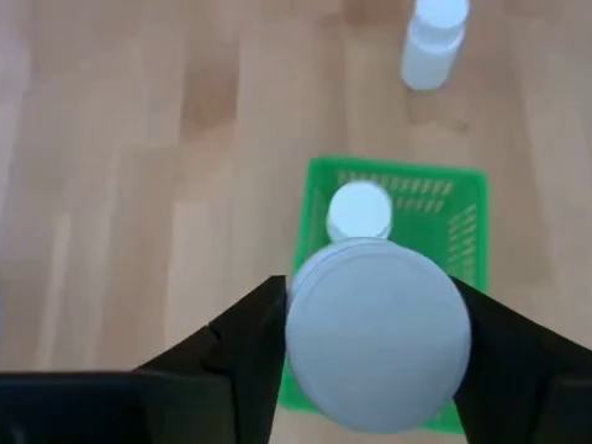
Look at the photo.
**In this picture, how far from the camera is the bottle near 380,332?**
2.9 in

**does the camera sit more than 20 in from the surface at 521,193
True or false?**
false

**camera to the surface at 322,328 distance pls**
3.0 in

